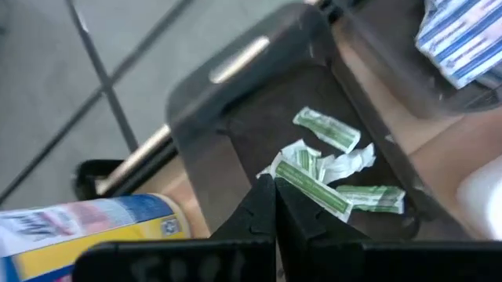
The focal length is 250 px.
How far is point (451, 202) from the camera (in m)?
0.193
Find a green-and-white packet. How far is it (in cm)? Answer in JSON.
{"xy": [340, 135], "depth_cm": 22.4}
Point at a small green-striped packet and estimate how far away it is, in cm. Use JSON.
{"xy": [285, 169], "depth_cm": 23.3}
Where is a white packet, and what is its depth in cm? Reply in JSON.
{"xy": [339, 168], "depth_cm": 22.1}
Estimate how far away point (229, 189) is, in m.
0.270
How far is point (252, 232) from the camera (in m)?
0.062
